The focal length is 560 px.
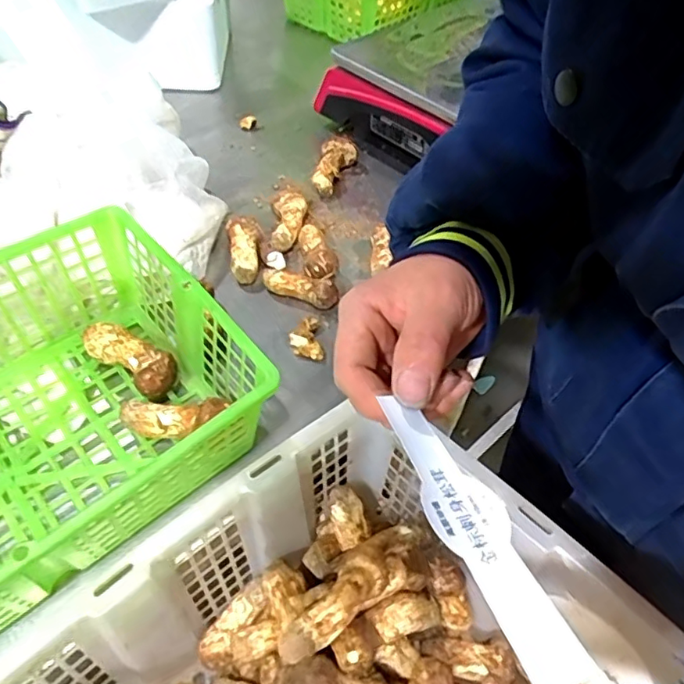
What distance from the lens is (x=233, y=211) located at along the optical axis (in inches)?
24.16

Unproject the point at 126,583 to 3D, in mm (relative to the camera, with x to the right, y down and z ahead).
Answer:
(-134, 150, 350)

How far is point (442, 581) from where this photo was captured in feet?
1.460

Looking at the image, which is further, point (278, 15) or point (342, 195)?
point (278, 15)

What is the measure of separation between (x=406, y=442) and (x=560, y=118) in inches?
5.94

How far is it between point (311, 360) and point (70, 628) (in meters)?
0.262

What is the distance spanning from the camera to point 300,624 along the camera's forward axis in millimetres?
382

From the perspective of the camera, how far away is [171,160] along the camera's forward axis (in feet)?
1.809

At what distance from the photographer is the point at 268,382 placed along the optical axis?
36.1 centimetres

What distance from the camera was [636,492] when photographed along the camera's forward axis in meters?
0.372

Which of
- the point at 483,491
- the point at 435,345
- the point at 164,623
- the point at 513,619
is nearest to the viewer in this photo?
the point at 513,619

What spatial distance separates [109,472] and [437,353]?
287 millimetres

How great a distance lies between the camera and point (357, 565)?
40.8 cm

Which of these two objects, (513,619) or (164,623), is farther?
(164,623)

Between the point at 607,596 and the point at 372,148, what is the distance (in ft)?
1.785

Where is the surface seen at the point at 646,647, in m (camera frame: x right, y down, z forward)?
(0.191, 0.192, 0.357)

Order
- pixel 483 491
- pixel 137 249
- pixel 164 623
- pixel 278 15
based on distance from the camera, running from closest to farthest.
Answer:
pixel 483 491
pixel 164 623
pixel 137 249
pixel 278 15

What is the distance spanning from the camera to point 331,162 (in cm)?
64.5

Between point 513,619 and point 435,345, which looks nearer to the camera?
point 513,619

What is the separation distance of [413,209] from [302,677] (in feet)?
0.749

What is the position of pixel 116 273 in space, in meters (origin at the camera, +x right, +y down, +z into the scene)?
(-0.192, -0.058, 0.473)

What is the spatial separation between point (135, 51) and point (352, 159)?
305mm

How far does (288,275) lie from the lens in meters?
0.531
